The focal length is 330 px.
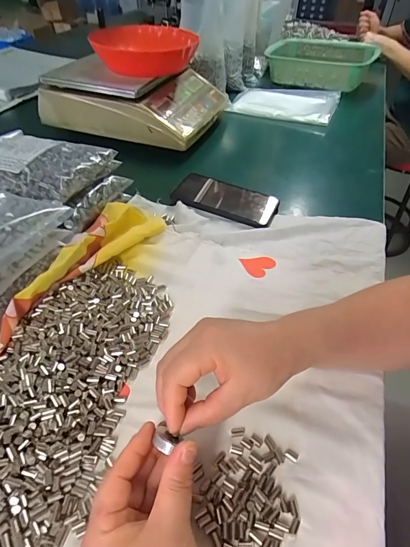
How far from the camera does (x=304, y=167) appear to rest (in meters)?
0.65

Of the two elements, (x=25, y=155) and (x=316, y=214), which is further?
(x=316, y=214)

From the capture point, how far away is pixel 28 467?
0.861ft

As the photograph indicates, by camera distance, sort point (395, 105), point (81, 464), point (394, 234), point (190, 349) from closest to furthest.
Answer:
point (190, 349) < point (81, 464) < point (395, 105) < point (394, 234)

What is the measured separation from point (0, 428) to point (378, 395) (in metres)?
0.33

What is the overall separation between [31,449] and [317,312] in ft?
0.85

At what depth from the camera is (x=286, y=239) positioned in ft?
1.56

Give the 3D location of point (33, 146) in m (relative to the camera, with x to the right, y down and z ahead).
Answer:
(-0.224, -0.166, 0.454)

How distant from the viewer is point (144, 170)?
68.4 cm

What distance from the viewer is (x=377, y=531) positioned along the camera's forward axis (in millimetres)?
237

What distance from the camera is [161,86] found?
2.202 feet

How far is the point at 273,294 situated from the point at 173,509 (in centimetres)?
25.9

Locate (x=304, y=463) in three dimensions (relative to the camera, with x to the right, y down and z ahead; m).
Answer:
(0.082, 0.158, 0.271)

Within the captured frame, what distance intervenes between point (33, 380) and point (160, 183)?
48.2cm

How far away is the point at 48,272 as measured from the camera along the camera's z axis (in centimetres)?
37.4

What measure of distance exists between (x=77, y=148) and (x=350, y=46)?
920 millimetres

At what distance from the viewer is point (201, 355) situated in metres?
0.23

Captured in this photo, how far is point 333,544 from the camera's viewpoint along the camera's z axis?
0.23 meters

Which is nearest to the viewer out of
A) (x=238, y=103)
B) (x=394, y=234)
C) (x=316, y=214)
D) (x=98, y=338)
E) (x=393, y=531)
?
(x=98, y=338)

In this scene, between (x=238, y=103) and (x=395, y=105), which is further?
(x=395, y=105)

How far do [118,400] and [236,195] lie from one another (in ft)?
1.17

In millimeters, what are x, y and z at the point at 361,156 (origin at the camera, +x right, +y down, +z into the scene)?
(326, -243, 688)

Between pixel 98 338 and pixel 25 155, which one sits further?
pixel 25 155
